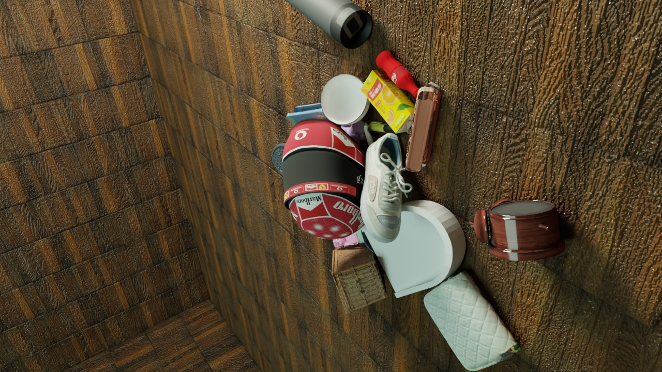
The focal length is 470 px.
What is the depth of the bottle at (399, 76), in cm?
94.6
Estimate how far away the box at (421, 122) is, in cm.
94.7
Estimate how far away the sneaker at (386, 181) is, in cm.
100.8
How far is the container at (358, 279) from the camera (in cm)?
123.4
